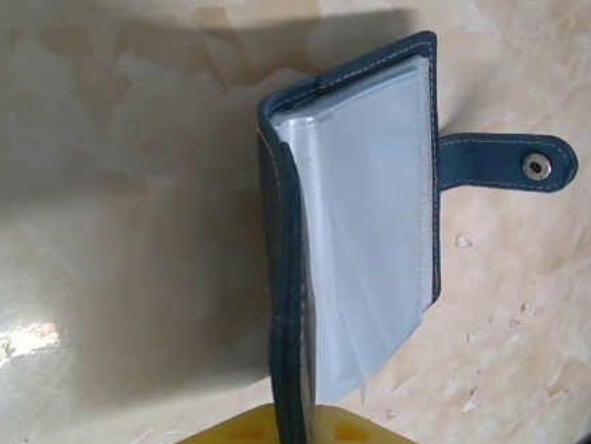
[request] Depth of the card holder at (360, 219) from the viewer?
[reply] 14.4cm
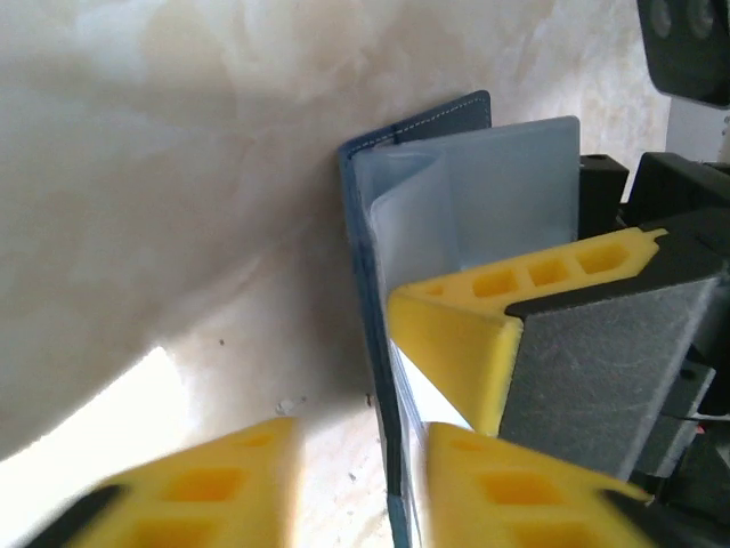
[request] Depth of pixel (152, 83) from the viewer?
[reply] 9.4cm
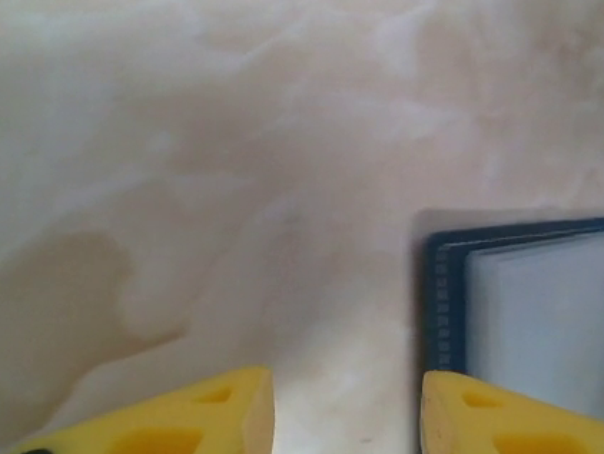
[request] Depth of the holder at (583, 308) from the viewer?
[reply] 15.3cm
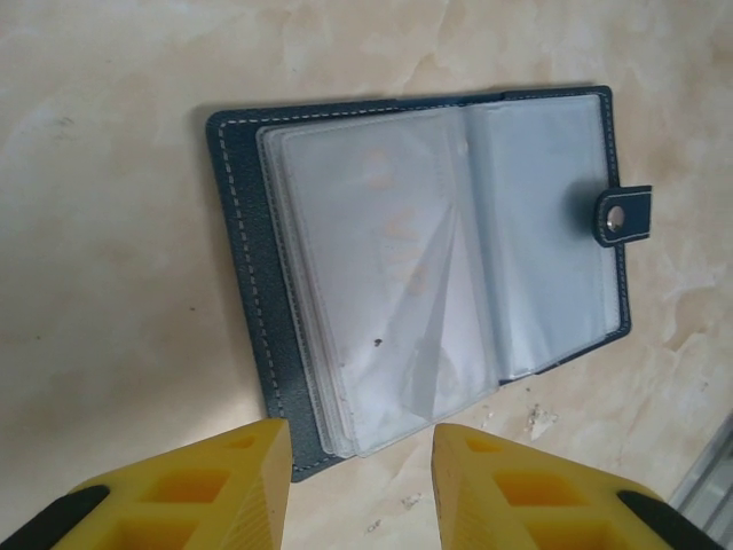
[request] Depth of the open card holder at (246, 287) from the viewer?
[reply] 12.3cm
